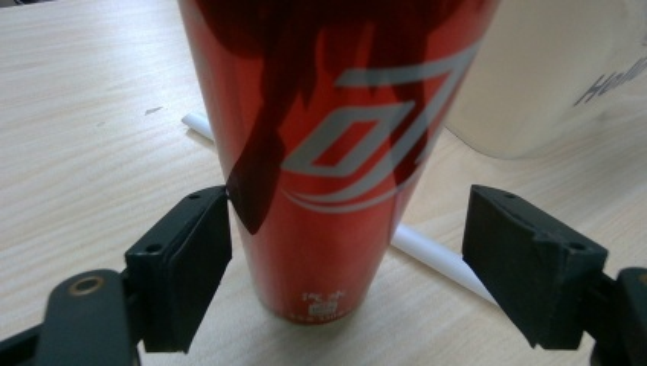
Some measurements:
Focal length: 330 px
Comparing how far the point at (x=583, y=40) and the upright red can at (x=336, y=138) are from the camera, the nearer is the upright red can at (x=336, y=138).
Between the point at (x=186, y=173) and the point at (x=571, y=267), the greater distance from the camera belongs to the point at (x=186, y=173).
The picture puts the point at (x=609, y=325) at a depth of 6 cm.
The distance from the camera to the point at (x=362, y=247) comes out to 10 cm.
As far as I can tell, the point at (x=547, y=142) is 22 cm from the camera.
The point at (x=186, y=173) and the upright red can at (x=336, y=138) sit about 15 cm from each other.
